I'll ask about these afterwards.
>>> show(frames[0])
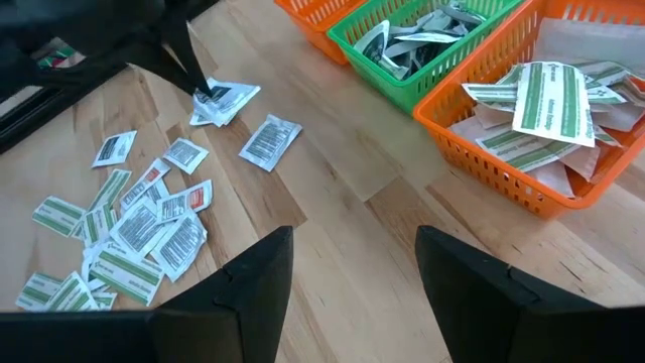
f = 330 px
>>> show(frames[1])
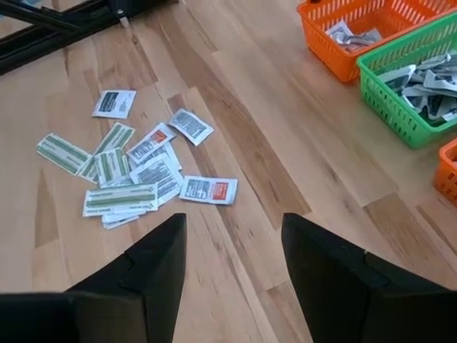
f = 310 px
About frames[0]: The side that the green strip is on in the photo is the left.
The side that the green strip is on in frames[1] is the left.
